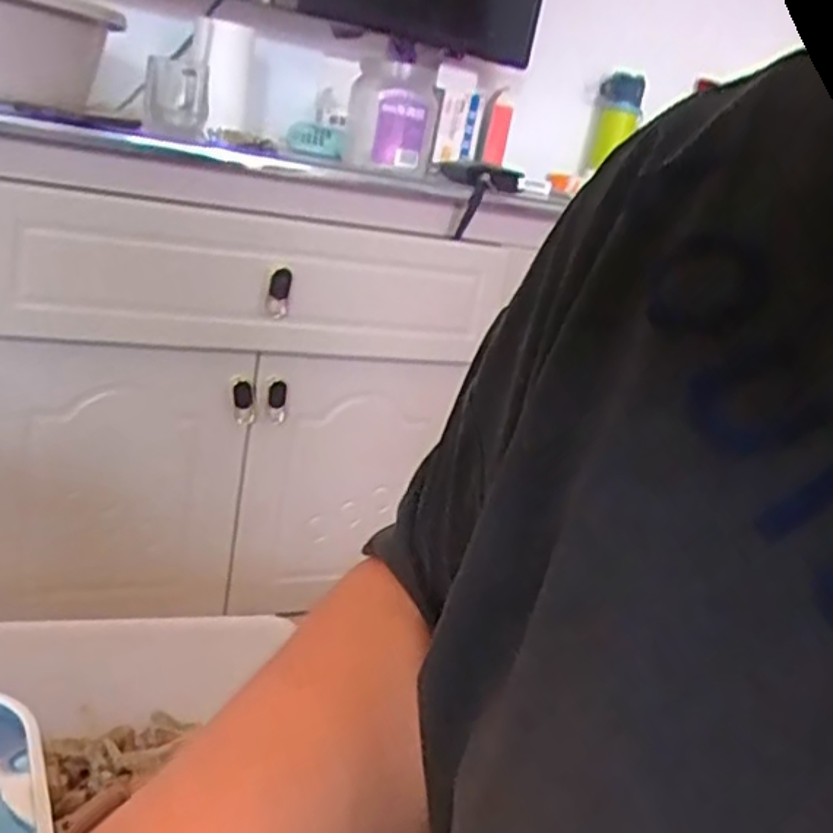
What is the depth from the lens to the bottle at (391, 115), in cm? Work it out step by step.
Edge pixels: (393, 39), (393, 171)
True span across the line of sight ≈ 18.0 cm
Apparent span = 171 - 39 = 132 px
Focal length ≈ 840 px
Distance from the camera = focal length × true span / apparent span = 840 × 18.0 / 132 = 114.5 cm
